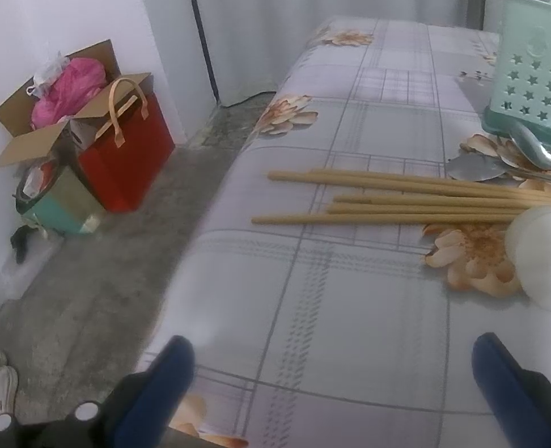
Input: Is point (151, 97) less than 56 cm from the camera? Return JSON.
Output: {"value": false}
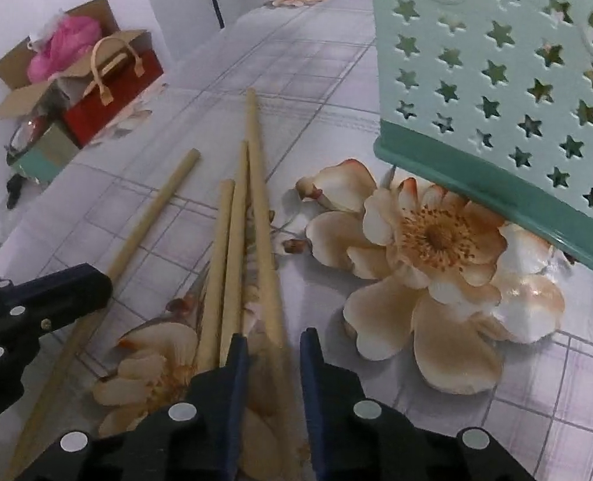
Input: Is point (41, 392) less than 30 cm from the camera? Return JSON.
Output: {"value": true}
